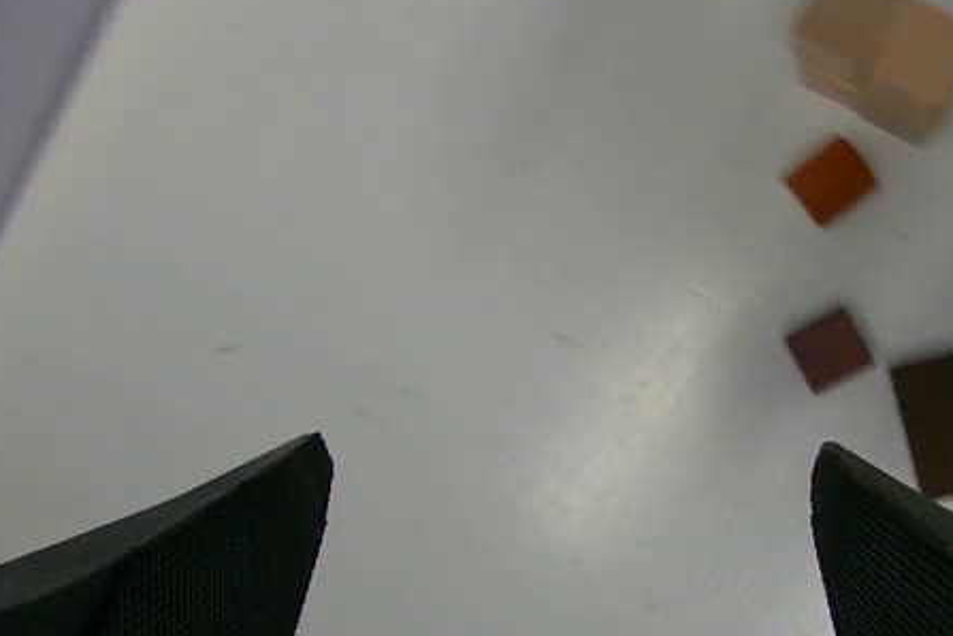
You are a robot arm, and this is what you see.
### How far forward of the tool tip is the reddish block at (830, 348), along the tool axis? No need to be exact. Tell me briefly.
Still 16 cm.

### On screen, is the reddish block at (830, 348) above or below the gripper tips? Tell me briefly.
In the image, the reddish block at (830, 348) is above the gripper tips.

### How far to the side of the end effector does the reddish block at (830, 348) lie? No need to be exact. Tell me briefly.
From here, 11 cm right.

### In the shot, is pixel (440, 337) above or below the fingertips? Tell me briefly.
Pixel (440, 337) appears above the fingertips in the shot.

